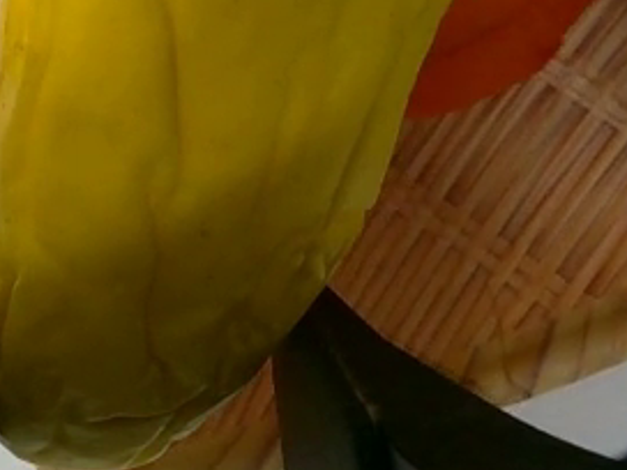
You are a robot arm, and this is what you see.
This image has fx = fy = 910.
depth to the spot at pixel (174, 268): 97 mm
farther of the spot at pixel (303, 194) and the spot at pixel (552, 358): The spot at pixel (552, 358)
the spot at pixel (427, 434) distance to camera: 82 mm
